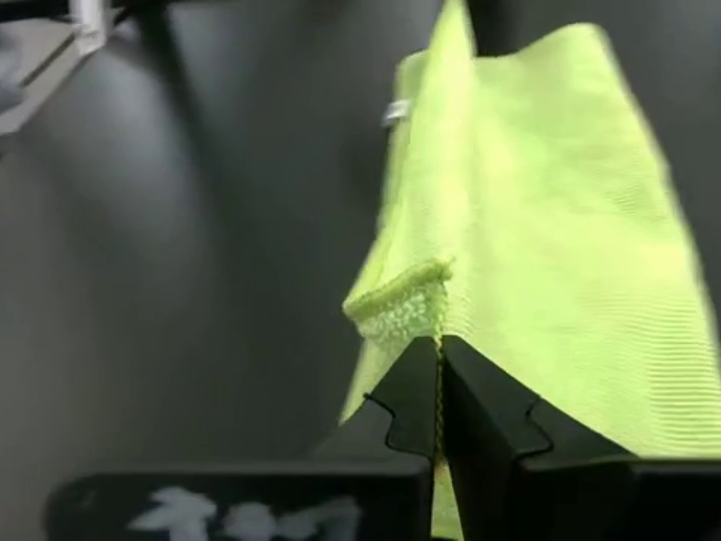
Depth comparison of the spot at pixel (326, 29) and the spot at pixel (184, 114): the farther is the spot at pixel (326, 29).
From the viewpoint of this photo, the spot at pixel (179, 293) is 23 cm away.
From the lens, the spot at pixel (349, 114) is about 31 cm away.
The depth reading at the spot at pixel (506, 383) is 8 cm.
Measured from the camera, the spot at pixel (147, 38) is 44 cm away.
